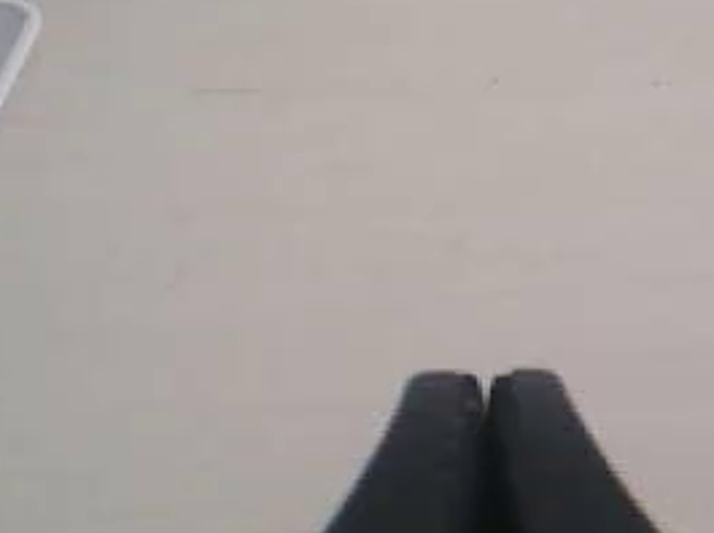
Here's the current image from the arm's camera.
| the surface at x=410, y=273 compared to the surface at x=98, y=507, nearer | surface at x=98, y=507 |
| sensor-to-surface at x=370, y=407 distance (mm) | 414 |
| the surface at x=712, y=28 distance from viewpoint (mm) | 605 |
